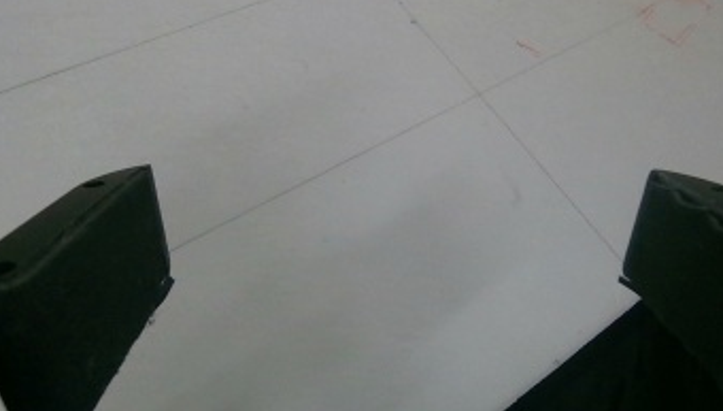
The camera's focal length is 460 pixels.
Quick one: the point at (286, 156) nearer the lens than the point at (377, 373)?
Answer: no
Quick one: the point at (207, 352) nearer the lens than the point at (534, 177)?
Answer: yes
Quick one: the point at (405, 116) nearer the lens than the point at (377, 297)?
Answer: no
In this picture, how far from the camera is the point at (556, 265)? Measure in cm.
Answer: 17.8 cm
